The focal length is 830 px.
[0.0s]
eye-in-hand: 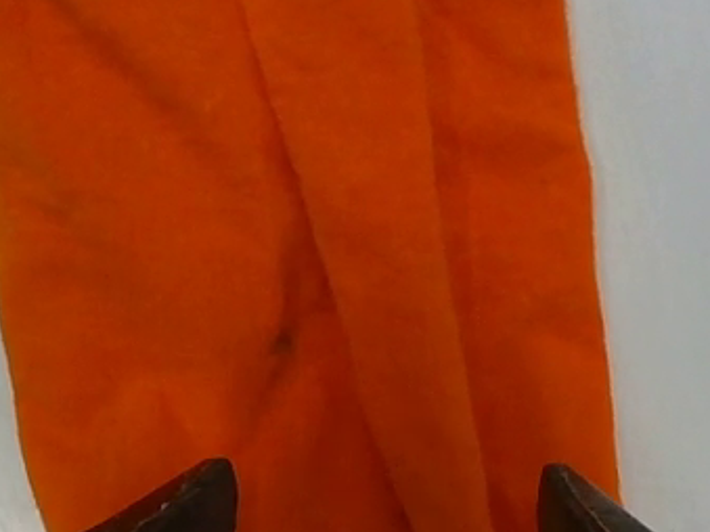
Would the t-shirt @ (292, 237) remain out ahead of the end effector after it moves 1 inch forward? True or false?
true
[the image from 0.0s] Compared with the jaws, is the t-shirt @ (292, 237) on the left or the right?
left
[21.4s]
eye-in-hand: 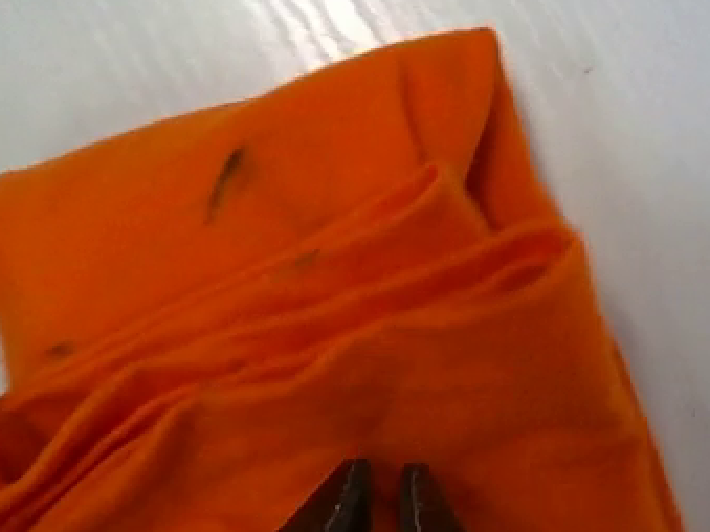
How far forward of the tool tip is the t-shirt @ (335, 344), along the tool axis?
0.4 inches
